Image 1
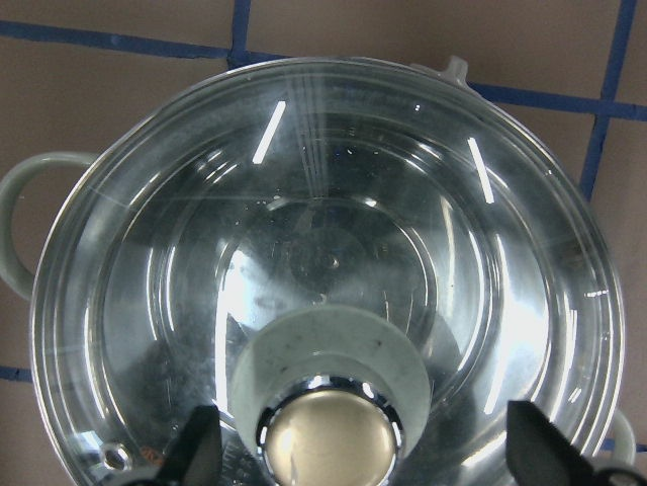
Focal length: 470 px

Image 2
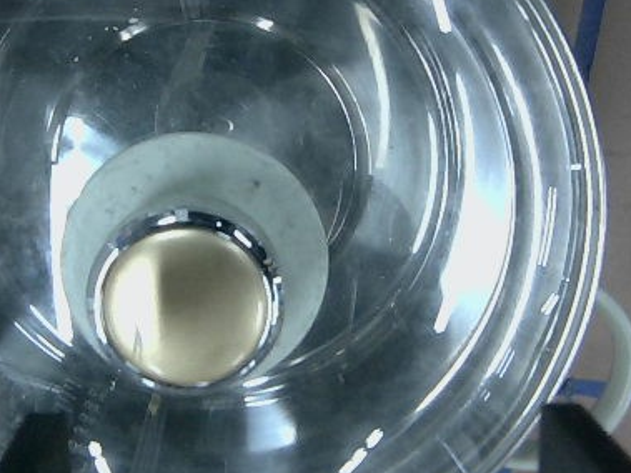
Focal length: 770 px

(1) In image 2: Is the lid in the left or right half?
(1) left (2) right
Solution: 1
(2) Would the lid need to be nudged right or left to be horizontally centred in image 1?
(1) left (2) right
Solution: 1
